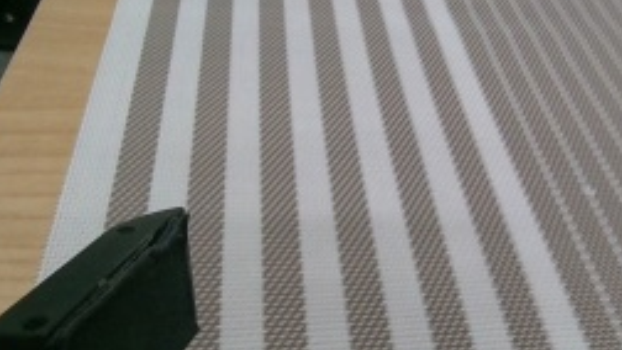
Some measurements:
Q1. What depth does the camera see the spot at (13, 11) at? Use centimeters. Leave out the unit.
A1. 133.2

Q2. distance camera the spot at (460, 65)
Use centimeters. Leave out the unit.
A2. 23.8

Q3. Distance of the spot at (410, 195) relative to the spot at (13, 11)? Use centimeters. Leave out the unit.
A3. 139.7

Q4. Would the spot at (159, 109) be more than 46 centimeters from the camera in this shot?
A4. No.

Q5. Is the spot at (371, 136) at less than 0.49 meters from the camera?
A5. Yes.

